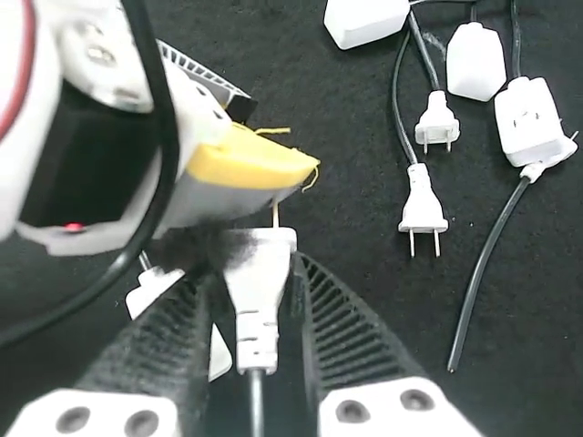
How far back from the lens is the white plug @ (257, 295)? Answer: The depth is 115 mm.
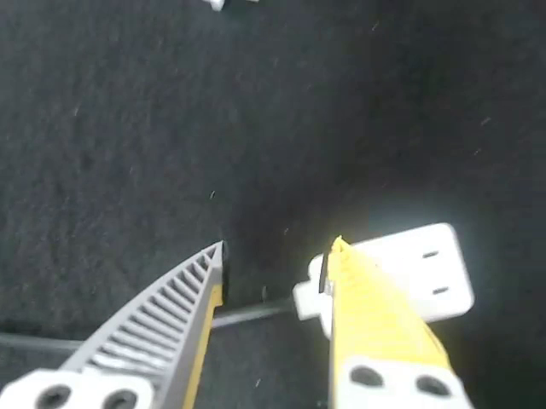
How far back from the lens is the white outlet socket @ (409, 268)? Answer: The depth is 145 mm.
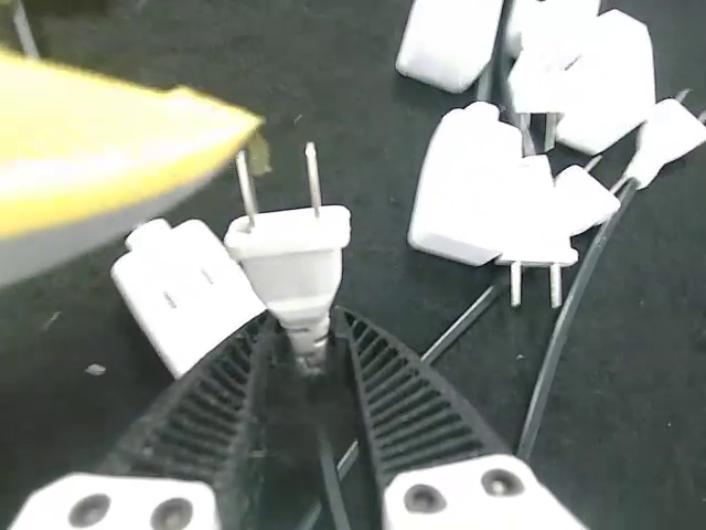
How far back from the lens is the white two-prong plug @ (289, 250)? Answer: The depth is 108 mm.
